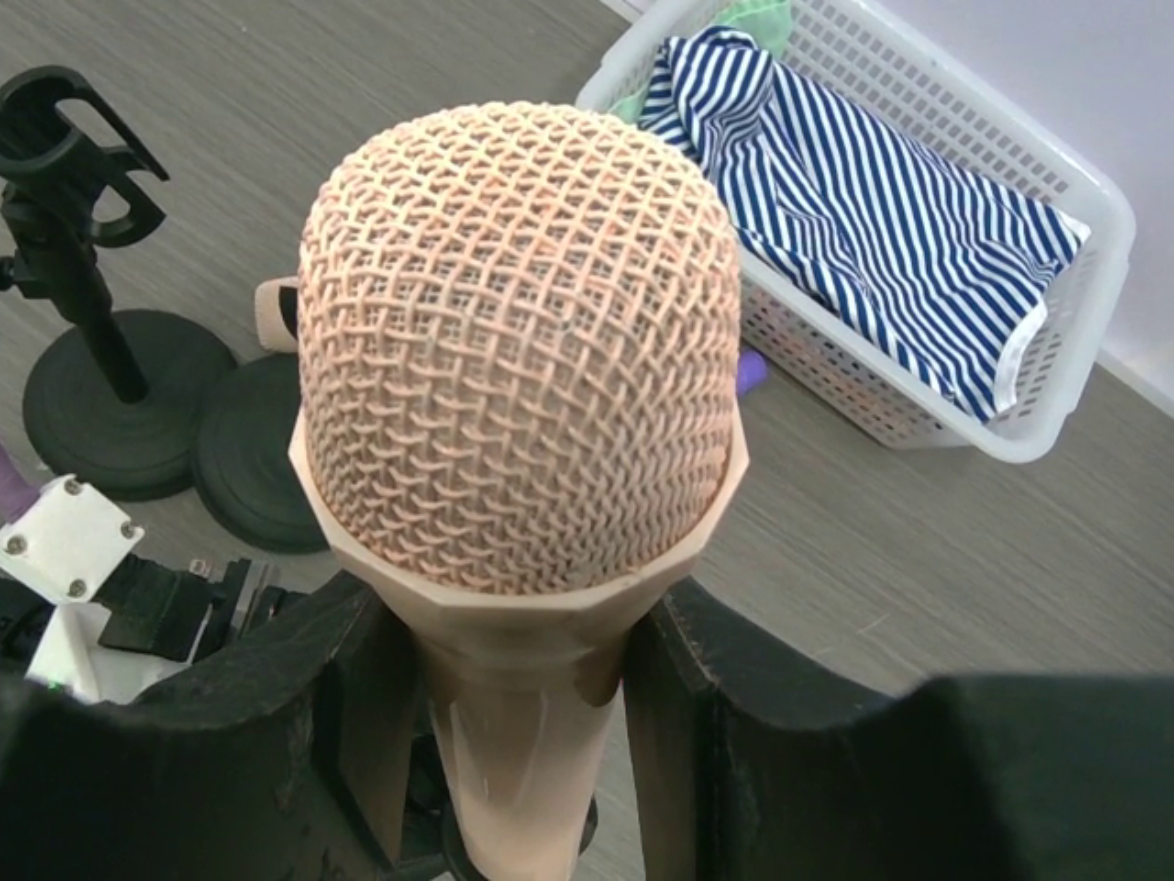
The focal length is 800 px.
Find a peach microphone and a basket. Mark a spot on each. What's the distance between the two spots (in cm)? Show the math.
Peach microphone: at (521, 448), depth ≈ 8.1 cm
Basket: at (857, 50), depth ≈ 56.8 cm
Difference across the image ≈ 37.1 cm
Depth difference = 56.8 - 8.1 = 48.7 cm
Total distance = sqrt(difference across the image^2 + depth difference^2) = sqrt(37.1^2 + 48.7^2) = 61.2 cm
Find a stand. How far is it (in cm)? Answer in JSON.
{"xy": [121, 377], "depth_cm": 39.5}
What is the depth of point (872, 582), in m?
0.523
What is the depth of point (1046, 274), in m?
0.533
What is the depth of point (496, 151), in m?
0.085
